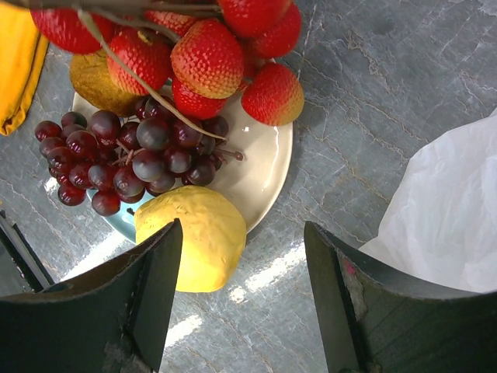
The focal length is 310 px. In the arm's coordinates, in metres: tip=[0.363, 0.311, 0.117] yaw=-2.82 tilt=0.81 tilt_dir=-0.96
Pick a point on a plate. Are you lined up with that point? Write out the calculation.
Plate: at (252, 182)
Spot straight below the gripper: (279, 201)
Offset right in the picture ≈ -0.021 m
Offset up in the picture ≈ 0.016 m
Picture right, in the arm's axes = (cos(yaw), sin(yaw)) = (cos(-2.82), sin(-2.82)) = (-0.949, -0.316)
Picture up, in the arm's axes = (-sin(yaw), cos(yaw)) = (0.316, -0.949)
Move = offset right * picture right + offset up * picture up = -0.021 * (-0.949, -0.316) + 0.016 * (0.316, -0.949) = (0.025, -0.009) m
Goal = tip + move = (0.363, 0.311) + (0.025, -0.009) = (0.388, 0.302) m
Distance to move = sqrt(0.025^2 + (-0.009)^2) = 0.027 m
Lined up (within 0.02 m)? 0.027 >= 0.02, so no
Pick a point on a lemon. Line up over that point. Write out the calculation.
Lemon: at (213, 224)
Spot straight below the gripper: (279, 201)
Offset right in the picture ≈ -0.035 m
Offset up in the picture ≈ -0.009 m
Picture right, in the arm's axes = (cos(yaw), sin(yaw)) = (cos(-2.82), sin(-2.82)) = (-0.949, -0.316)
Picture up, in the arm's axes = (-sin(yaw), cos(yaw)) = (0.316, -0.949)
Move = offset right * picture right + offset up * picture up = -0.035 * (-0.949, -0.316) + (-0.009) * (0.316, -0.949) = (0.030, 0.020) m
Goal = tip + move = (0.363, 0.311) + (0.030, 0.020) = (0.393, 0.331) m
Distance to move = sqrt(0.030^2 + 0.020^2) = 0.036 m
Already lined up (within 0.02 m)? 0.036 >= 0.02, so no
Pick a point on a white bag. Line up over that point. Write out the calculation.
White bag: at (454, 194)
Spot straight below the gripper: (279, 201)
Offset right in the picture ≈ 0.093 m
Offset up in the picture ≈ 0.019 m
Picture right, in the arm's axes = (cos(yaw), sin(yaw)) = (cos(-2.82), sin(-2.82)) = (-0.949, -0.316)
Picture up, in the arm's axes = (-sin(yaw), cos(yaw)) = (0.316, -0.949)
Move = offset right * picture right + offset up * picture up = 0.093 * (-0.949, -0.316) + 0.019 * (0.316, -0.949) = (-0.082, -0.047) m
Goal = tip + move = (0.363, 0.311) + (-0.082, -0.047) = (0.281, 0.264) m
Distance to move = sqrt((-0.082)^2 + (-0.047)^2) = 0.095 m
Already lined up (within 0.02 m)? 0.095 >= 0.02, so no
